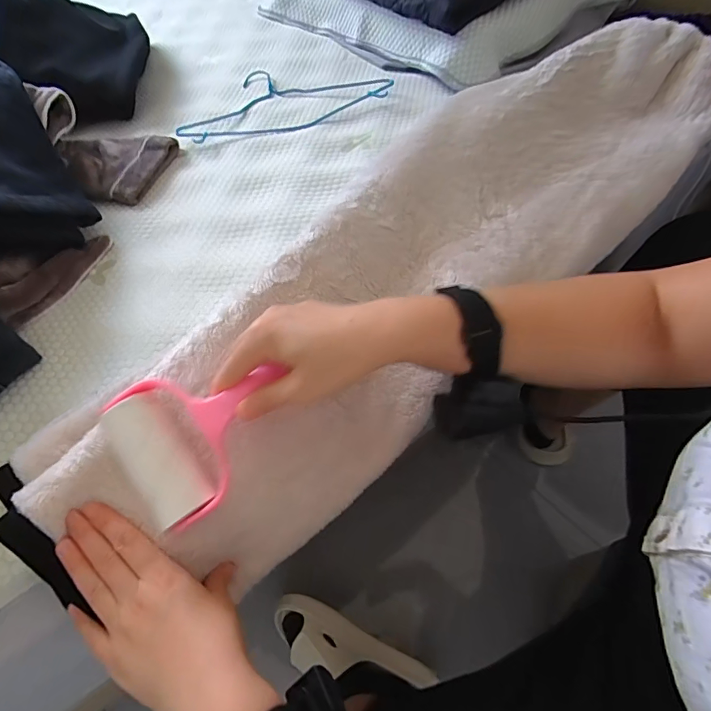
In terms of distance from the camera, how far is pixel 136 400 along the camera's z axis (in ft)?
1.051

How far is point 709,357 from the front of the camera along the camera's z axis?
301 millimetres

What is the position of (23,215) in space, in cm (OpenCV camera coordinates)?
(-38.1, -16.0, 44.7)

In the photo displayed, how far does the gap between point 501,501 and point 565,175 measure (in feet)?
2.325

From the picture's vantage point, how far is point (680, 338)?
0.304 meters

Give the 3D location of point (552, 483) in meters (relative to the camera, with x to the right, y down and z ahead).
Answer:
(0.412, 0.275, 0.965)

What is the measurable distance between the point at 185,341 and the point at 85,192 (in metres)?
0.394

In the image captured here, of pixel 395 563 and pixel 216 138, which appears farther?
pixel 395 563

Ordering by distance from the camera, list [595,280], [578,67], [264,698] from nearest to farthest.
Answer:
[264,698] < [595,280] < [578,67]

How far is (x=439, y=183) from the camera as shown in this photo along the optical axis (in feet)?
1.593

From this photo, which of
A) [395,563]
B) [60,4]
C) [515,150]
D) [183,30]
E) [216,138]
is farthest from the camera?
[395,563]

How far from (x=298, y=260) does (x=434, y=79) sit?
574 mm

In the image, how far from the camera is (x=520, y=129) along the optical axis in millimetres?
532

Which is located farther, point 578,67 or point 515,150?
point 578,67

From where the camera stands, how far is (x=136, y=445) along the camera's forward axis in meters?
0.306

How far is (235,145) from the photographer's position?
70.2 cm

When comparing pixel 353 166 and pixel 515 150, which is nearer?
pixel 515 150

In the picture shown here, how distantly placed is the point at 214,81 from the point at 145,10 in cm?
48.1

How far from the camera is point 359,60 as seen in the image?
87.4cm

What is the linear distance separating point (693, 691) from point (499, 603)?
926 millimetres

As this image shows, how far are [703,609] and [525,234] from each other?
1.146 ft

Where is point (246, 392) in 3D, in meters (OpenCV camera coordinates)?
(-0.083, 0.027, 0.306)

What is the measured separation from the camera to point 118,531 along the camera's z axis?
0.309 m
